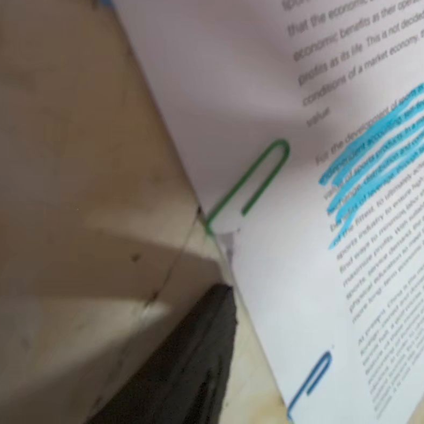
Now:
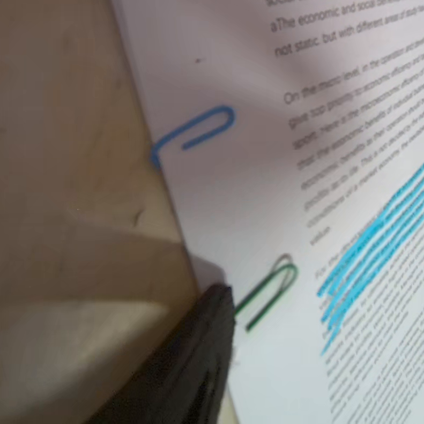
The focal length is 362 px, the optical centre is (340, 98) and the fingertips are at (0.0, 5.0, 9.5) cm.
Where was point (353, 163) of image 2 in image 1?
[356, 40]
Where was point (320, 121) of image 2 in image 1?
out of view
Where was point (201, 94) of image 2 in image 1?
out of view
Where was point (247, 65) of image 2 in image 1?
out of view
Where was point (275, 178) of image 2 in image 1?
[260, 42]
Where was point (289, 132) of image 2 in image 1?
out of view
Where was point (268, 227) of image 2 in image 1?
[255, 97]
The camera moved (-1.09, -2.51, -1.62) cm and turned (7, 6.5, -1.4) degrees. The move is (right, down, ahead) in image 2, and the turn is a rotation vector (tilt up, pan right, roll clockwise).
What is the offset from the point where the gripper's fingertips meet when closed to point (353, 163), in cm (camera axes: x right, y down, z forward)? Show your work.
In image 1: (356, 40)
Lens distortion: small, but non-square pixels can throw off triangulation
Depth by eye ≈ 13.4 cm
Right of the camera ≈ 0.5 cm
Down from the camera ≈ 2.2 cm
Offset = (right, down, depth) - fingertips = (0.5, 2.2, 13.4) - (0.0, 5.0, 9.5) = (0.5, -2.8, 3.9) cm
Would the fingertips close on that exact spot? no
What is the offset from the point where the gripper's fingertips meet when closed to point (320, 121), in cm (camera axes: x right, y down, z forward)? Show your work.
In image 1: out of view, so can't triangulate
Depth by eye ≈ 11.9 cm
Right of the camera = (x - centre x) × depth / focal length = (320 - 340) × 11.9 / 362 = -0.7 cm
Down from the camera = (y - centre y) × depth / focal length = (121 - 98) × 11.9 / 362 = 0.8 cm
Offset = (right, down, depth) - fingertips = (-0.7, 0.8, 11.9) - (0.0, 5.0, 9.5) = (-0.7, -4.2, 2.4) cm
Would the fingertips close on that exact spot? no
